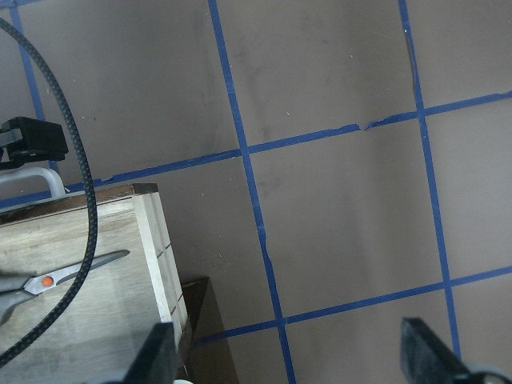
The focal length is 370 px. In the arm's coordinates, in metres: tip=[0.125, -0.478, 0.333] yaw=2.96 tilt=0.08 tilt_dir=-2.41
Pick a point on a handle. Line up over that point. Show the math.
Handle: pixel (10, 299)
Where the gripper would land: (257, 225)
Offset right in the picture ≈ -0.247 m
Offset up in the picture ≈ -0.047 m
Picture right, in the arm's axes = (cos(yaw), sin(yaw)) = (cos(2.96), sin(2.96)) = (-0.984, 0.181)
Picture up, in the arm's axes = (-sin(yaw), cos(yaw)) = (-0.181, -0.984)
Move = offset right × picture right + offset up × picture up = -0.247 × (-0.984, 0.181) + (-0.047) × (-0.181, -0.984) = (0.252, 0.002) m
Goal = tip + move = (0.125, -0.478) + (0.252, 0.002) = (0.377, -0.476) m
Distance to move = √(0.252² + 0.002²) = 0.252 m
Already lined up (within 0.02 m)? 0.252 ≥ 0.02, so no
